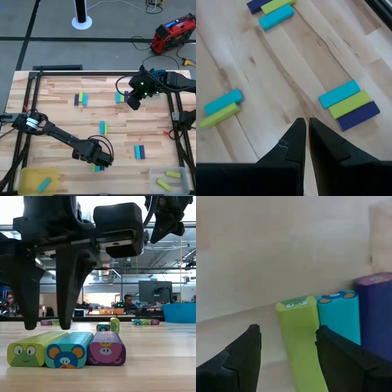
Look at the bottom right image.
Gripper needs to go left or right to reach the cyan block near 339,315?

right

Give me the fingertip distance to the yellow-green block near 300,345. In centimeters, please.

1.4

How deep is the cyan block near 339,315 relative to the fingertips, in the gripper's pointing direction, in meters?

0.005

